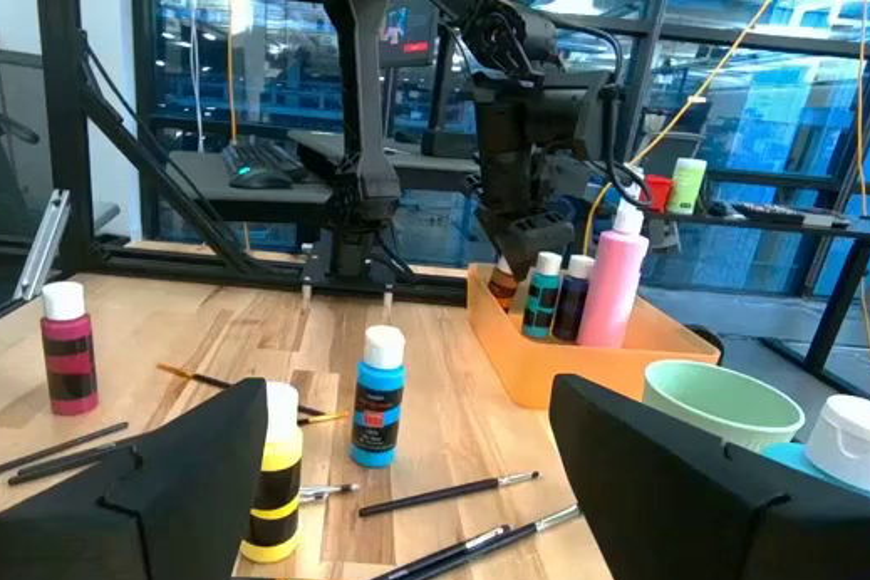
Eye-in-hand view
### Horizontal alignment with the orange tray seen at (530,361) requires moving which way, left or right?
right

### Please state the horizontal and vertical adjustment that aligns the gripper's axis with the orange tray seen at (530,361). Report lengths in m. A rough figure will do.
right by 0.13 m / down by 0.16 m

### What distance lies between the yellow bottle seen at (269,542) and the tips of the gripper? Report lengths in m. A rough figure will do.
about 0.23 m

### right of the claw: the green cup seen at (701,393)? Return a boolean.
true

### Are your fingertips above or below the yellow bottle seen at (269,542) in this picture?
above

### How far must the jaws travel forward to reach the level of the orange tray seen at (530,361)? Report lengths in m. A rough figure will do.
about 0.33 m

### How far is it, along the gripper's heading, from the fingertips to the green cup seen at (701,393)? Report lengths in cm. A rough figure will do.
about 21 cm

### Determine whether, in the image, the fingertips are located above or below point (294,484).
above

